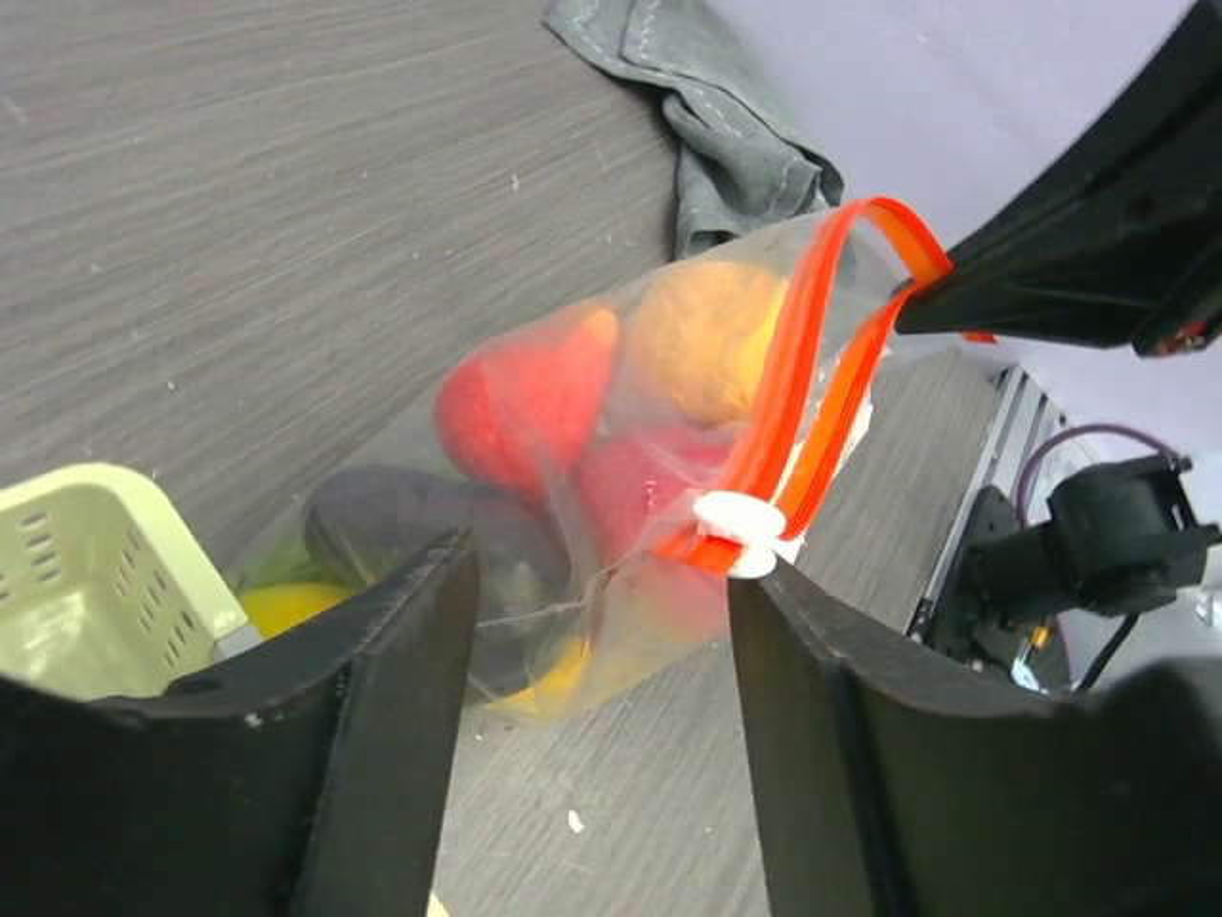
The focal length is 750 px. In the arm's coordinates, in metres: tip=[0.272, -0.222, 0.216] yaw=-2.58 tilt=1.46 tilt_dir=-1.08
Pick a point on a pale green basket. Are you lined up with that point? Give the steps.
Pale green basket: pixel (117, 606)
Where the gripper would land, going straight down: (357, 734)
Error right in the picture ≈ -0.094 m
Error up in the picture ≈ 0.032 m
Picture right, in the arm's axes = (cos(yaw), sin(yaw)) = (cos(-2.58), sin(-2.58)) = (-0.846, -0.533)
Picture up, in the arm's axes = (-sin(yaw), cos(yaw)) = (0.533, -0.846)
Move = error right × picture right + error up × picture up = -0.094 × (-0.846, -0.533) + 0.032 × (0.533, -0.846) = (0.097, 0.023) m
Goal = tip + move = (0.272, -0.222) + (0.097, 0.023) = (0.369, -0.199) m
Length of the move = √(0.097² + 0.023²) = 0.100 m
Lined up (within 0.02 m)? 0.100 ≥ 0.02, so no
